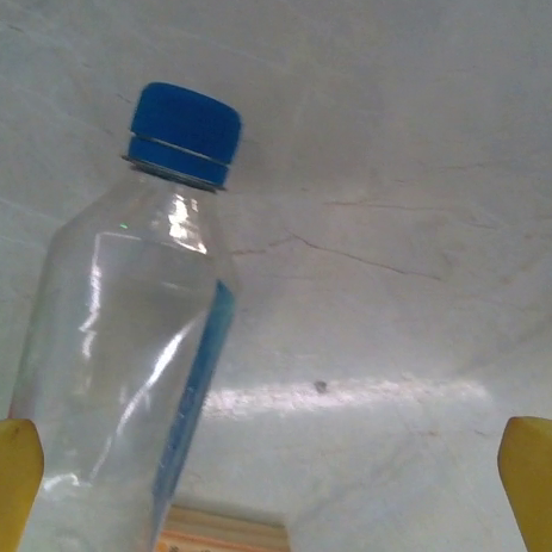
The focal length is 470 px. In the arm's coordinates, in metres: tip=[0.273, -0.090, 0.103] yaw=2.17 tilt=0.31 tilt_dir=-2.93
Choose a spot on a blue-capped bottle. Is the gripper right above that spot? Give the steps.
Blue-capped bottle: pixel (134, 312)
Where the gripper would land: (240, 324)
Offset right in the image ≈ -0.040 m
Offset up in the image ≈ 0.005 m
Image right, in the arm's axes = (cos(yaw), sin(yaw)) = (cos(2.17), sin(2.17)) = (-0.564, 0.826)
Image up, in the arm's axes = (-sin(yaw), cos(yaw)) = (-0.826, -0.564)
Move = offset right * image right + offset up * image up = -0.040 * (-0.564, 0.826) + 0.005 * (-0.826, -0.564) = (0.018, -0.036) m
Target = tip + move = (0.273, -0.090) + (0.018, -0.036) = (0.291, -0.126) m
Length of the move = sqrt(0.018^2 + (-0.036)^2) = 0.040 m
Lined up (within 0.02 m)? 0.040 >= 0.02, so no
